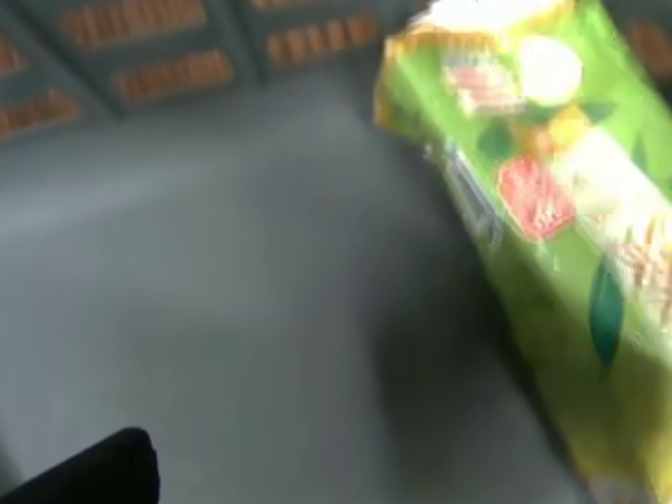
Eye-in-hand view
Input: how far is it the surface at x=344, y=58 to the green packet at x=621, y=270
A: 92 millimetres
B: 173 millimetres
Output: A: 92 millimetres
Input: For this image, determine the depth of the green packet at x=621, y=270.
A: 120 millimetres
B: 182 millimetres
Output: A: 120 millimetres
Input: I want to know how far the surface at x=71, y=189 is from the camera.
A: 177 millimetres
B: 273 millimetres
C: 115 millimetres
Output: A: 177 millimetres
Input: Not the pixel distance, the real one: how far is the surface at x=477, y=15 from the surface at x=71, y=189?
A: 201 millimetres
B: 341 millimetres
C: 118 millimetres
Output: C: 118 millimetres
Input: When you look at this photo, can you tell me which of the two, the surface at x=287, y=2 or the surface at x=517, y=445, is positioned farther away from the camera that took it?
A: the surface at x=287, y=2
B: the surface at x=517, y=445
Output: B: the surface at x=517, y=445
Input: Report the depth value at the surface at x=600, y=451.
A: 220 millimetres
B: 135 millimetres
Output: B: 135 millimetres
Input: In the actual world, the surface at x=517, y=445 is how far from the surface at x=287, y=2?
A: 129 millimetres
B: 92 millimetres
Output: A: 129 millimetres
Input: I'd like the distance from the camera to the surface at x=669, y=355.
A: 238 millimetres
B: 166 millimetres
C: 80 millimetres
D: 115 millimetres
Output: D: 115 millimetres
